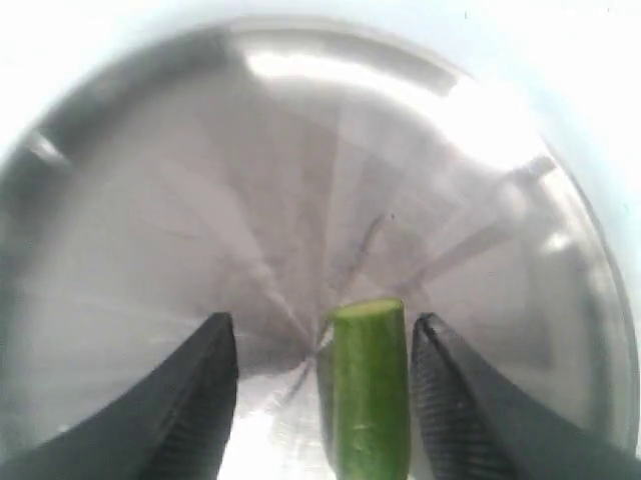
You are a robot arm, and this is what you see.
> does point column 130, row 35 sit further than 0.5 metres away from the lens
no
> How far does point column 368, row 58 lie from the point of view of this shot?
approximately 0.214 metres
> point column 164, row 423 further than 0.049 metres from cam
yes
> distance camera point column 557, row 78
approximately 0.230 metres
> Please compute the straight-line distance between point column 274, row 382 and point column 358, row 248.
approximately 0.063 metres
